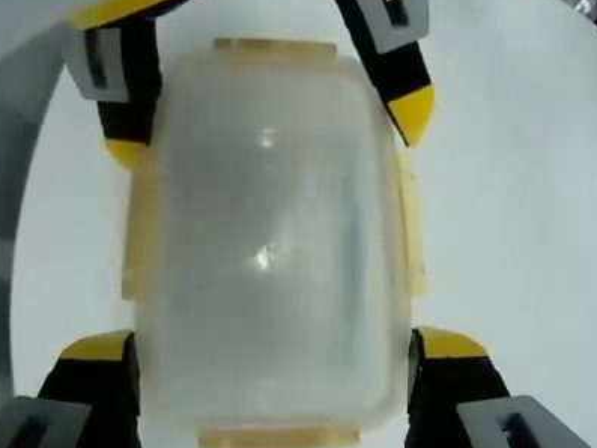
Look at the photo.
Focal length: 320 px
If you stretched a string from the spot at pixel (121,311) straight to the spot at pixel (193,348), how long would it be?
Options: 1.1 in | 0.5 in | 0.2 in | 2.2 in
2.2 in
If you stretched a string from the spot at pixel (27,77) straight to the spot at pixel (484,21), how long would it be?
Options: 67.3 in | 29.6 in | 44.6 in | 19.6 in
19.6 in
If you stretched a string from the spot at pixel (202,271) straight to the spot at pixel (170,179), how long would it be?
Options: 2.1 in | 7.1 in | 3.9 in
2.1 in
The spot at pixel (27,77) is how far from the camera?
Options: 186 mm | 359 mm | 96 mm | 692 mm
186 mm
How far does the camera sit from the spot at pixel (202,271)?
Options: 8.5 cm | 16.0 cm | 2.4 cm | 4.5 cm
16.0 cm
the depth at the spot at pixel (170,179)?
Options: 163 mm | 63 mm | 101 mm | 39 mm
163 mm
